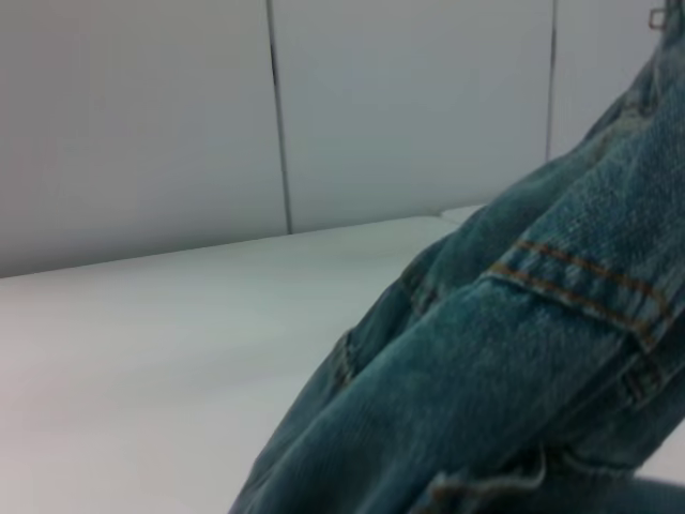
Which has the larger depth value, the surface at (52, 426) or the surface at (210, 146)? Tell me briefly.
That would be the surface at (210, 146).

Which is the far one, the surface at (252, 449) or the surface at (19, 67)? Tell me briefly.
The surface at (19, 67) is more distant.

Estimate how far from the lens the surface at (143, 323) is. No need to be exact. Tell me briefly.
Depth: 0.55 m.

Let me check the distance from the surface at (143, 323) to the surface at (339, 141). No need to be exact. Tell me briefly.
Roughly 0.37 m.

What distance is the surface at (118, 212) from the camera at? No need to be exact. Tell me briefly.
Roughly 0.74 m from the viewpoint.

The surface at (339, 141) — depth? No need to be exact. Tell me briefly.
Its depth is about 0.81 m.

